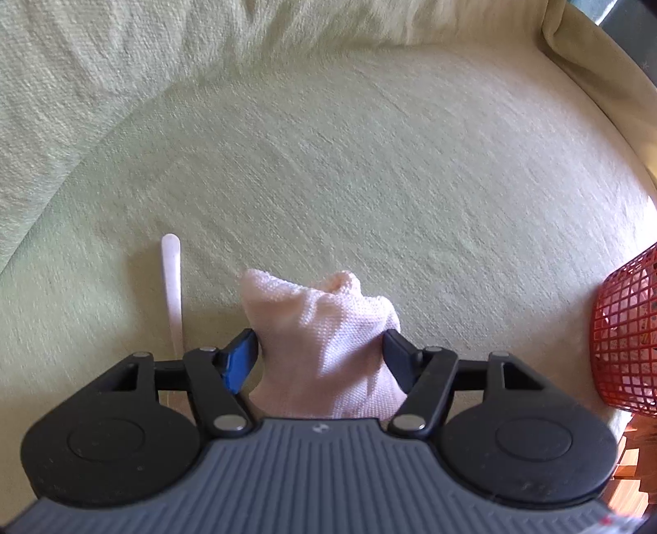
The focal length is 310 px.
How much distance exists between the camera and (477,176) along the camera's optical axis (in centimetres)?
23.5

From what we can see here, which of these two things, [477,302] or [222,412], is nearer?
[222,412]

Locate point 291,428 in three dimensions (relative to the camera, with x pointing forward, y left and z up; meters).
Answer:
(0.061, 0.007, -0.036)

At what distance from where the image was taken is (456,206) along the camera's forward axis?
0.724 ft

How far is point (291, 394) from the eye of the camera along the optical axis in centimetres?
14.1

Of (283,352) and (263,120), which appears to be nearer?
(283,352)

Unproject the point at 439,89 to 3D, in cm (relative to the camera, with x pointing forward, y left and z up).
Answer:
(27.5, -12.6, 19.3)

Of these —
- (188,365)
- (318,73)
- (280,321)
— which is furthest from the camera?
(318,73)

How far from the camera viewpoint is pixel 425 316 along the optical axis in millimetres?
190

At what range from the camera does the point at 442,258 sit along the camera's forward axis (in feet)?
0.672

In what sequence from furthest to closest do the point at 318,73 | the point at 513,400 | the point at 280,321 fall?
1. the point at 318,73
2. the point at 280,321
3. the point at 513,400

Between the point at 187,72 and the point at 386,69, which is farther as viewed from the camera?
the point at 386,69

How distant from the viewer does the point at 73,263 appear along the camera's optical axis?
0.605 ft

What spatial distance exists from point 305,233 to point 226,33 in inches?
6.42

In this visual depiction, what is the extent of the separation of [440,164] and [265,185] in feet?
0.474

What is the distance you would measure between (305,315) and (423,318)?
9.3 cm

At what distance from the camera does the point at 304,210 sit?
0.688 ft

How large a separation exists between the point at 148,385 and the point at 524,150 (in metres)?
0.364

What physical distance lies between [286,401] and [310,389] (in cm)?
1.5

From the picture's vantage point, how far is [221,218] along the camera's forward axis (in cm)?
20.6

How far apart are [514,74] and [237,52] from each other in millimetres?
410

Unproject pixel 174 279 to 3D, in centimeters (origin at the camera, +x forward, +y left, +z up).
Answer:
(19.1, 10.2, -0.9)

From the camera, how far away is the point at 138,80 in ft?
0.494
